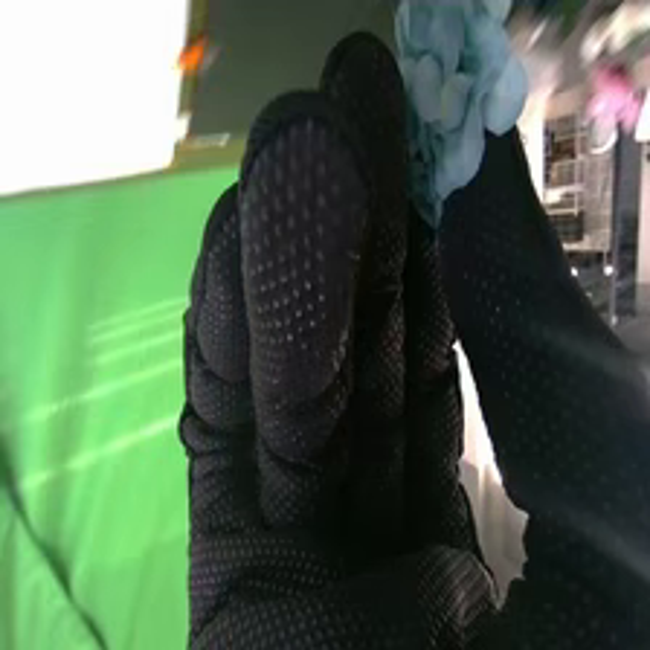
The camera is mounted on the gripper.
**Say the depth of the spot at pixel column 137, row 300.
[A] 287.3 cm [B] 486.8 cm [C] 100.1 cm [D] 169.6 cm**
C

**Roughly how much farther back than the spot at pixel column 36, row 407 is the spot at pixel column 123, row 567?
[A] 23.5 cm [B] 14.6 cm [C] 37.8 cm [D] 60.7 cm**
B

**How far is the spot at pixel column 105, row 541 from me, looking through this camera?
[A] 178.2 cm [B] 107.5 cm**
B

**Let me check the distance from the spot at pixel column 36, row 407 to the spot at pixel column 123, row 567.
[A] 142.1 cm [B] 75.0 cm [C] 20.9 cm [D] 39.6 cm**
D

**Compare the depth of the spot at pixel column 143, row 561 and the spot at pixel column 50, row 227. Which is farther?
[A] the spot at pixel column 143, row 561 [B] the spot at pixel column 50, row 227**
A

